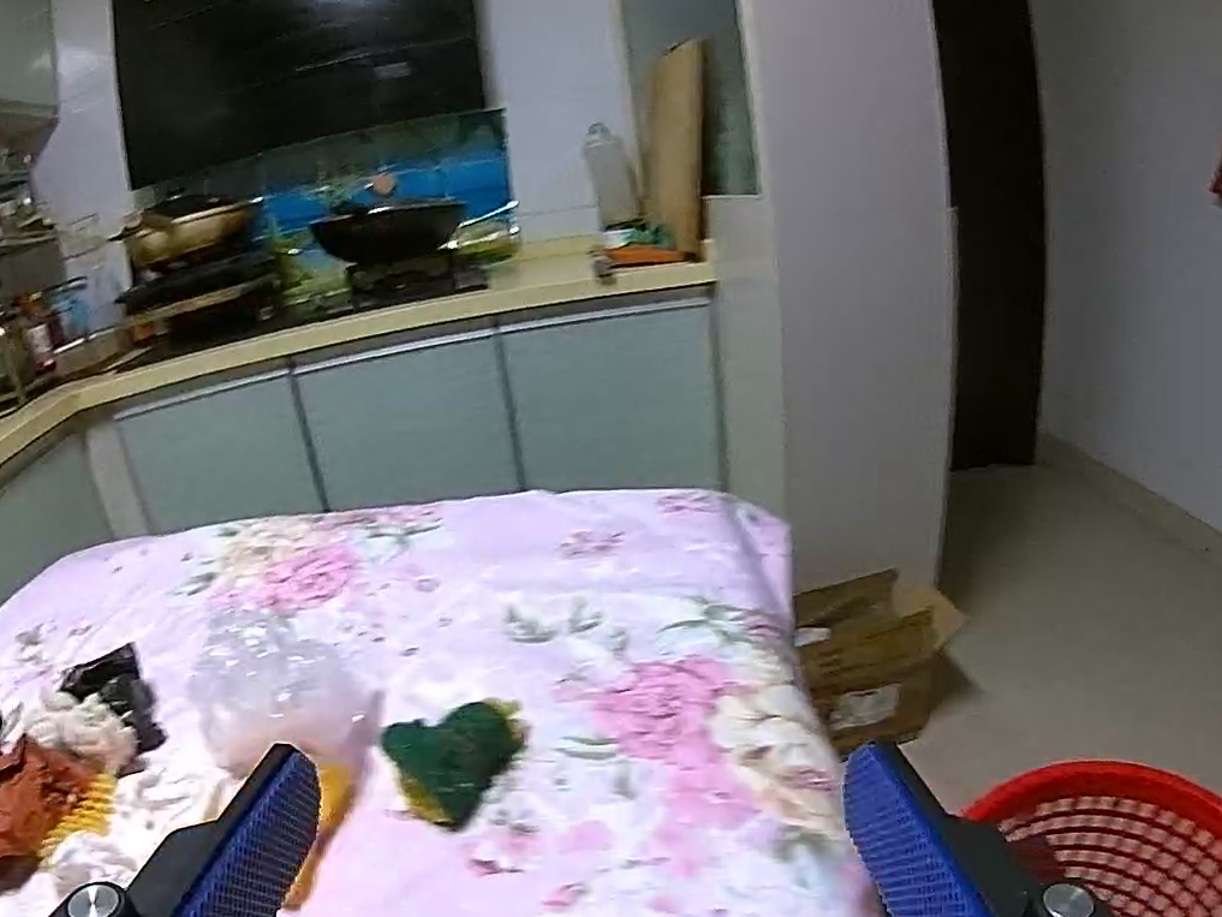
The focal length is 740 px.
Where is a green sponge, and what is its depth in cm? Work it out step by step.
Position in the image: (458, 746)
Endpoints: (444, 715), (472, 817)
Apparent size = √((472 - 444)² + (817 - 715)²) = 106 px
Real size ≈ 4.8 cm
Distance = focal length · real size / apparent size = 740 · 4.8 / 106 = 33.5 cm
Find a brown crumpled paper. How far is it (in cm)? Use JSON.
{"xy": [11, 809], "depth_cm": 27.5}
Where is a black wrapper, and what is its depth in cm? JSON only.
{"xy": [114, 688], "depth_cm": 36.6}
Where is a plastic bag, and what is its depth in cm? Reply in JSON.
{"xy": [282, 695], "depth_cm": 32.5}
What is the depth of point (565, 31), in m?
1.415
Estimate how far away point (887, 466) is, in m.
1.130
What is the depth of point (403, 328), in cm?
117.9
